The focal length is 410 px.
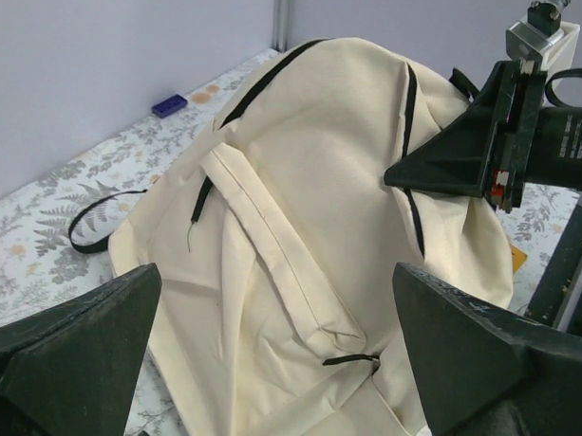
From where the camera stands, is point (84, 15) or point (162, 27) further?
point (162, 27)

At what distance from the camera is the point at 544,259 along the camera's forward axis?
0.619 metres

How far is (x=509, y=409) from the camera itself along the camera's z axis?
0.073 meters

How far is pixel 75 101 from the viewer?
63.5 cm

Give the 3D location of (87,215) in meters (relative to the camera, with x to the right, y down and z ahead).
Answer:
(-0.309, -0.004, 0.608)

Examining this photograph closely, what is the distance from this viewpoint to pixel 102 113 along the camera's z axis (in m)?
0.687

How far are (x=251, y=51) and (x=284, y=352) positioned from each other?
0.751m

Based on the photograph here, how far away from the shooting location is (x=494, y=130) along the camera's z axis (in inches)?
10.76

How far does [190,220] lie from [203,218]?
0.64 inches

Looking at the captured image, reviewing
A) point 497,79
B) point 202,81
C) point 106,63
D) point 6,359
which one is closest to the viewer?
point 6,359

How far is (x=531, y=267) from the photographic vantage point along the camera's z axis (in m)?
0.607

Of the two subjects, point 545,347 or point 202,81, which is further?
point 202,81

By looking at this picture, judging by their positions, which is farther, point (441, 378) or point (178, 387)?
point (178, 387)

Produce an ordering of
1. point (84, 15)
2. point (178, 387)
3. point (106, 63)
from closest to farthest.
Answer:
point (178, 387) < point (84, 15) < point (106, 63)

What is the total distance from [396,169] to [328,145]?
6.4cm

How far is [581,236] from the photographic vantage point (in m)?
0.666

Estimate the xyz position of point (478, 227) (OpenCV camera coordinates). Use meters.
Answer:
(0.138, 0.007, 0.304)

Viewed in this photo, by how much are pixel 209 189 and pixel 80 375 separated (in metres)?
0.298

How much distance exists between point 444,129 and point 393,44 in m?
0.588

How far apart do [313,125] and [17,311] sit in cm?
44.7

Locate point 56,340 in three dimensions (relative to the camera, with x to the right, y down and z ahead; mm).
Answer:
(-48, 25, 80)

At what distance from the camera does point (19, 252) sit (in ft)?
1.828

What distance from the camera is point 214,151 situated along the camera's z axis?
369 millimetres
